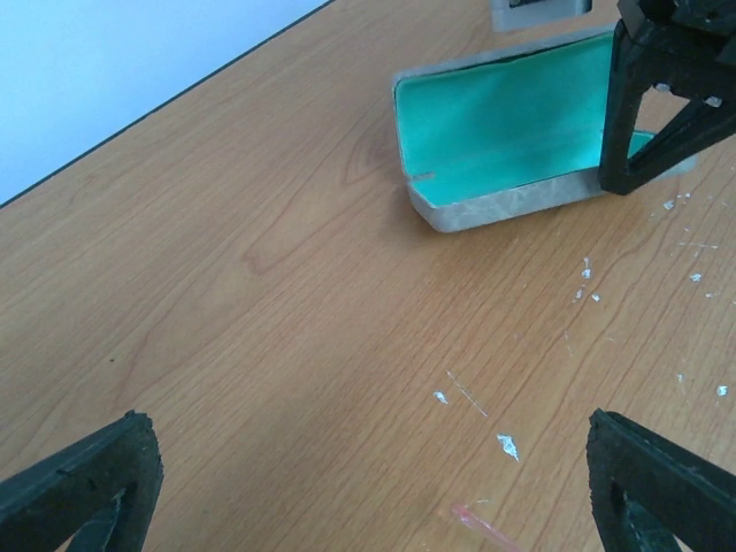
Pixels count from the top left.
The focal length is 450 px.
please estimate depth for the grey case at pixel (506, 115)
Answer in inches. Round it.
It's about 12 inches away.
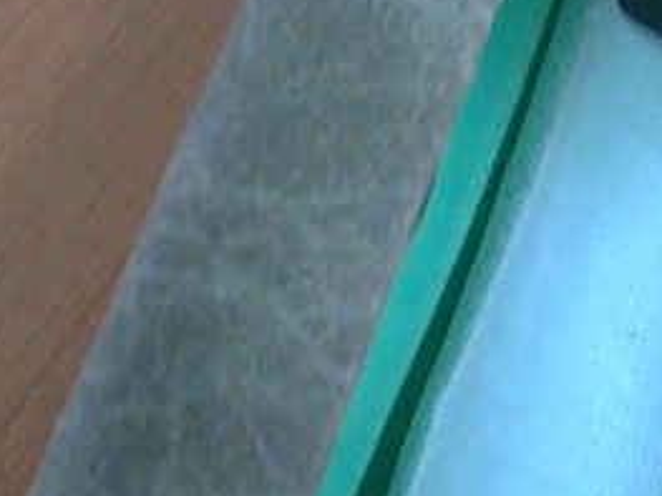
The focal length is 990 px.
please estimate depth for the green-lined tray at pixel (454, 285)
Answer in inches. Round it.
It's about 5 inches away.
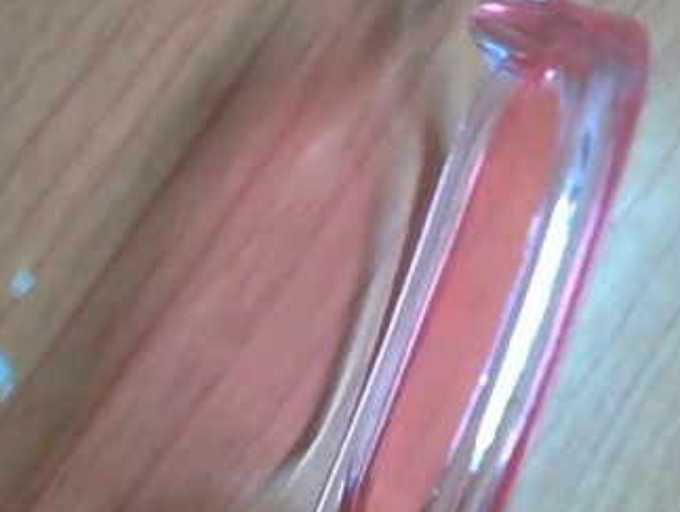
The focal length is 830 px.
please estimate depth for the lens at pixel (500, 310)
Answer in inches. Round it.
It's about 4 inches away.
